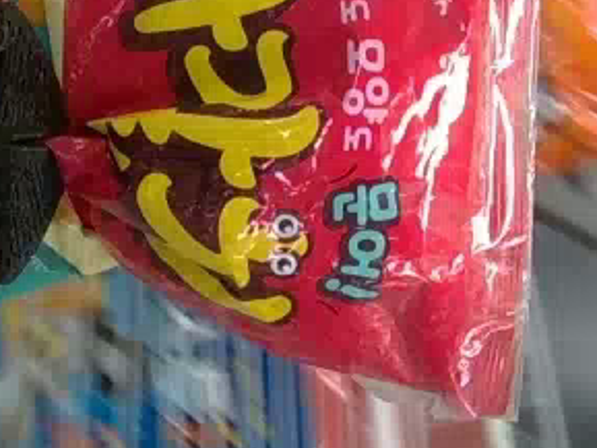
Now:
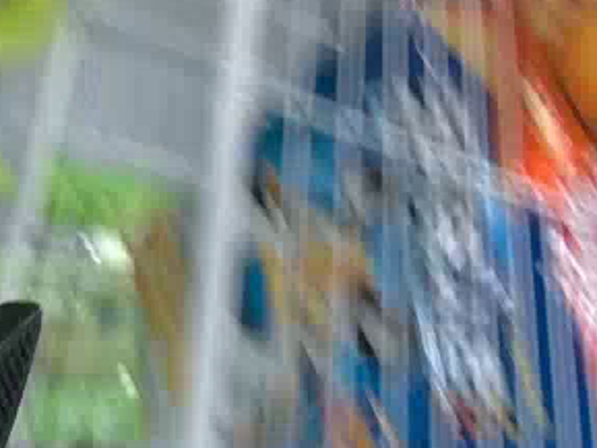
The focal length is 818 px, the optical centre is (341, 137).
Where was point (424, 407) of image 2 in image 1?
[152, 430]
